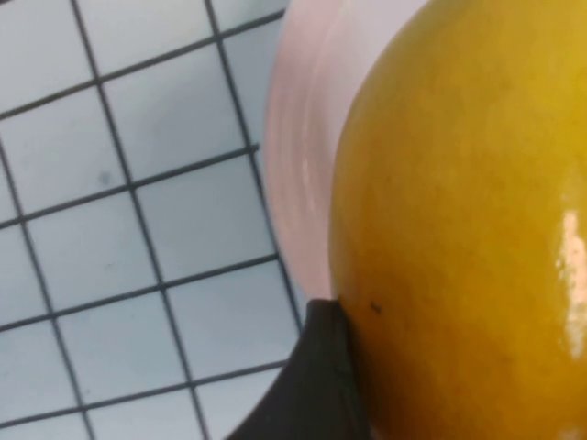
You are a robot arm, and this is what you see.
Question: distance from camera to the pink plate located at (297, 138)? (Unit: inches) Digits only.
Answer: 7.1

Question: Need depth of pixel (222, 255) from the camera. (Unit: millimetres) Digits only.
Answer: 201

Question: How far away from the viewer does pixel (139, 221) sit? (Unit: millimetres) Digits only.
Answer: 206

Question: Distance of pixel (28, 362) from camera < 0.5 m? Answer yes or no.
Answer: yes

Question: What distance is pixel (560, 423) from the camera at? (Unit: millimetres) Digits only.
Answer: 74

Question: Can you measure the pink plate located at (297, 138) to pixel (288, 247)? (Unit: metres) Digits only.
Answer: 0.036

